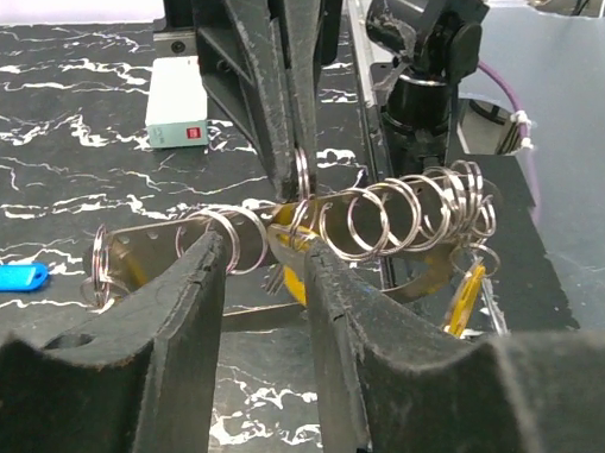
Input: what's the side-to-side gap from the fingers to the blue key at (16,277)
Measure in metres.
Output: 0.188 m left.
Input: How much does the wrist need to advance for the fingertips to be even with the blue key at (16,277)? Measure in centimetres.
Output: Around 10.7 cm.
